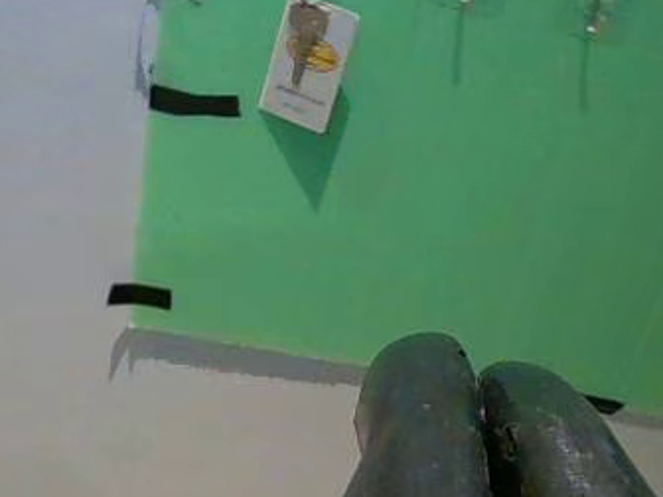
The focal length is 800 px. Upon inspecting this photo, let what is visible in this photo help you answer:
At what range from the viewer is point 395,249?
56.3cm

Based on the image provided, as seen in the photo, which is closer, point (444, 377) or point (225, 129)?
point (444, 377)

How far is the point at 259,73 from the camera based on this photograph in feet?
1.729

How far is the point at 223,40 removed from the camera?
522mm

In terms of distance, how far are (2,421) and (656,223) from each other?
0.514 m

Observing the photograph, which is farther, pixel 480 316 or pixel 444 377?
pixel 480 316

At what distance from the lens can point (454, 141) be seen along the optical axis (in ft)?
1.755

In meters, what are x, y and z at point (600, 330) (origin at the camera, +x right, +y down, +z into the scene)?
(0.204, 0.062, 0.579)

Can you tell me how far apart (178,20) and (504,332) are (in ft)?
1.014

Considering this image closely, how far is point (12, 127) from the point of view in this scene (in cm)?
55.1

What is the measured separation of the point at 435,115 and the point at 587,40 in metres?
0.109

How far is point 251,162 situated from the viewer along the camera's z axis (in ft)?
1.794

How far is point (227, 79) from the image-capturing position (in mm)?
530

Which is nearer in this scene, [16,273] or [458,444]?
[458,444]

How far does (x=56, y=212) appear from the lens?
0.569 meters

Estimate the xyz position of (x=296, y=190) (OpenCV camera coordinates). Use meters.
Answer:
(-0.022, -0.039, 0.551)

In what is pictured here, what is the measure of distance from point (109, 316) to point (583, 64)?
0.376m

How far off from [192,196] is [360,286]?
13.2cm

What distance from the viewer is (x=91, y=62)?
533 millimetres

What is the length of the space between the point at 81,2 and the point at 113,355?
246 millimetres

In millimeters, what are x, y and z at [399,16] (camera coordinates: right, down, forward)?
(44, -145, 510)
